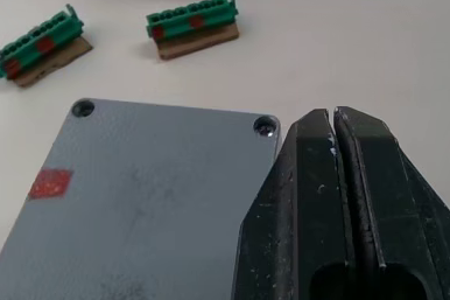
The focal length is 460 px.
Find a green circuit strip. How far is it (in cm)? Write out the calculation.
Position in the image: (215, 12)
Endpoints: (146, 31), (234, 6)
Size in the image = √((234 − 146)² + (31 − 6)²) = 91 px
True size ≈ 4.5 cm
Depth = focal length × true size ÷ size in the image = 460 × 4.5 ÷ 91 = 22.7 cm
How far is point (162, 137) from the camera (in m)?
0.141
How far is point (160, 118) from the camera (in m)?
0.145
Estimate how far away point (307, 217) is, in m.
0.062
